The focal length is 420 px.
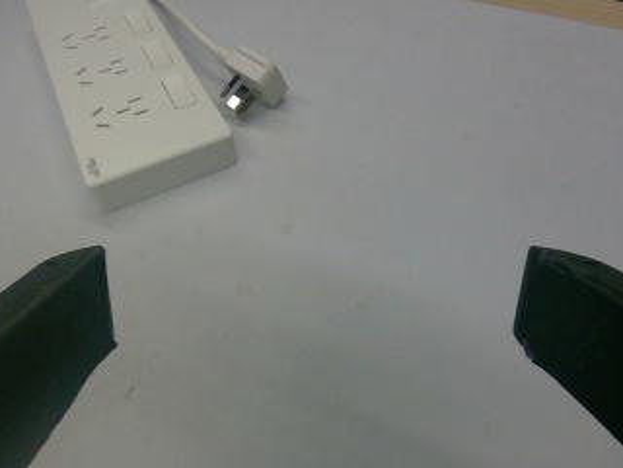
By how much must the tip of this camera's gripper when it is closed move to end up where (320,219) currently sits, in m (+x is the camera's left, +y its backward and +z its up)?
(-0.006, -0.126, 0.015)

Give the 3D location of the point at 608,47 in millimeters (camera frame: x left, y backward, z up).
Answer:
(-223, -341, 141)

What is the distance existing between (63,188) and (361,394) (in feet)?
0.667

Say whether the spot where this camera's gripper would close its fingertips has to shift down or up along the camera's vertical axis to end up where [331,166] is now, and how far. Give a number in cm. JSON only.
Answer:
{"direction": "up", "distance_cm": 4.7}

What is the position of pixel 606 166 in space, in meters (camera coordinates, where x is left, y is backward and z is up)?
(-0.177, -0.272, 0.041)

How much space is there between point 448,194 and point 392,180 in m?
0.033

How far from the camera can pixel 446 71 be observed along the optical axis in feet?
1.041

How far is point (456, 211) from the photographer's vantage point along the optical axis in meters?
0.247

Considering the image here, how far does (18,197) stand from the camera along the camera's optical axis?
0.235m

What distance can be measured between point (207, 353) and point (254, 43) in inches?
9.65

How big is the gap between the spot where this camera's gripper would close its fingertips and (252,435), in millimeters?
103

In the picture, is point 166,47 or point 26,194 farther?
point 166,47

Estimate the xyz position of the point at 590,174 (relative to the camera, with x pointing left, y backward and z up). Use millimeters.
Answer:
(-166, -268, 36)

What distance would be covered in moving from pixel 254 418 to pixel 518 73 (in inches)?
11.66

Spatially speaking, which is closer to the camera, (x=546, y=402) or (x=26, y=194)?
(x=546, y=402)

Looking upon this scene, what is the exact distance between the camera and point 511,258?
0.232 metres

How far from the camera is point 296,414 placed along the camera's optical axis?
182 millimetres

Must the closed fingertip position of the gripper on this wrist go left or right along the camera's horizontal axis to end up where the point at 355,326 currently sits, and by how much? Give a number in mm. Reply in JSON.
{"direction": "right", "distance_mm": 22}

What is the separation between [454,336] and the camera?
0.206 m

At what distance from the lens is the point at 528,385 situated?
196 millimetres

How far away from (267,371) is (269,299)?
0.036 m

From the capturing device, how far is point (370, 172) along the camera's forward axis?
0.260m

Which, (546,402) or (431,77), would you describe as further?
(431,77)

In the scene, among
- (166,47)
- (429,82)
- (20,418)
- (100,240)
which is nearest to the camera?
(20,418)

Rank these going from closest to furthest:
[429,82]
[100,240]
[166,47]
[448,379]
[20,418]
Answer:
[20,418] → [448,379] → [100,240] → [166,47] → [429,82]

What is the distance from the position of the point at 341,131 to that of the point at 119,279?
0.163 metres

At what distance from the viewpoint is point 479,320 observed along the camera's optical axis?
21.1cm
